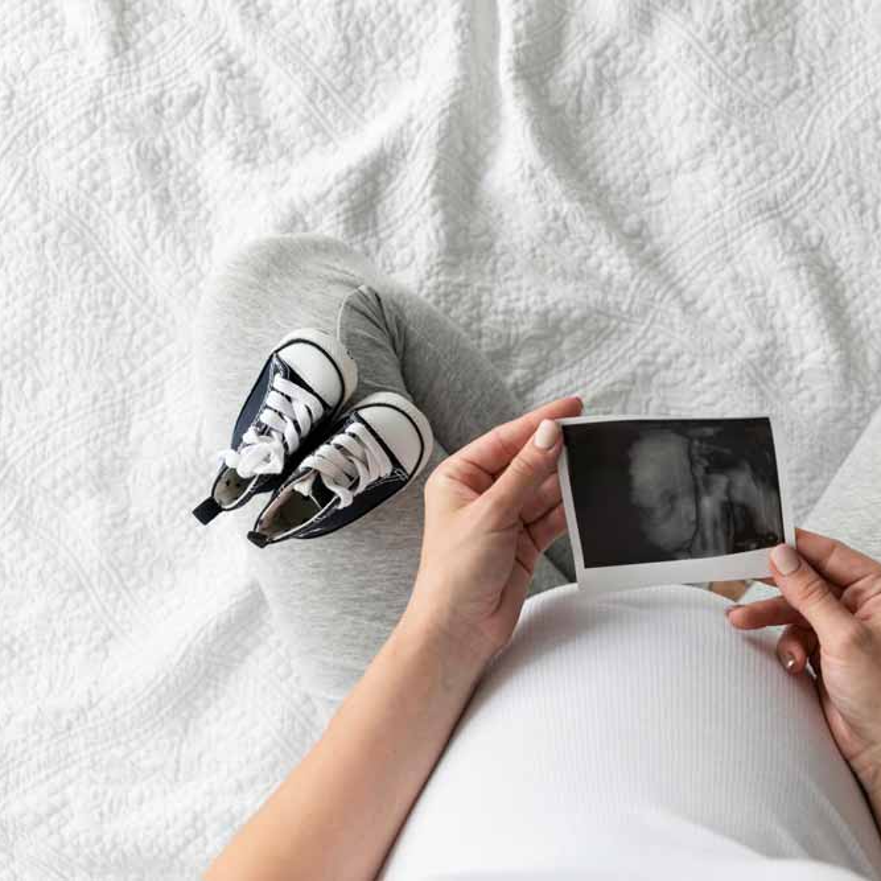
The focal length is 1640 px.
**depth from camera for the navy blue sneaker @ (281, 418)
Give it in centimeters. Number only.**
84.5

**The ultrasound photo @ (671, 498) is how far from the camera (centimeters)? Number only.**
74.8

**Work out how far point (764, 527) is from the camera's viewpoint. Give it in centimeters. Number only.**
74.7

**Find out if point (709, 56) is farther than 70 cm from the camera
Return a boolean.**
True

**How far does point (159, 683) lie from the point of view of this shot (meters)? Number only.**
0.962

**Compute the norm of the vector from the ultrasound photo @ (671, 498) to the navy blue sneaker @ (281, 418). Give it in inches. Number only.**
8.8

